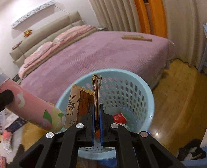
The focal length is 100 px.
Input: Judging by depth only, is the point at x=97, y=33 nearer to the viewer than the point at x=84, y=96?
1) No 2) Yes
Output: 1
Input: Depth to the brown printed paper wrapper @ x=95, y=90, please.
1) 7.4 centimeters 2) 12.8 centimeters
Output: 2
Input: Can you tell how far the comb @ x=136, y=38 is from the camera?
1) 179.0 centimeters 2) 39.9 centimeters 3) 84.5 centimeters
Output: 3
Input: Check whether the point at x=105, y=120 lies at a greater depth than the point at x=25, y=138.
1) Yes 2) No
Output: 2
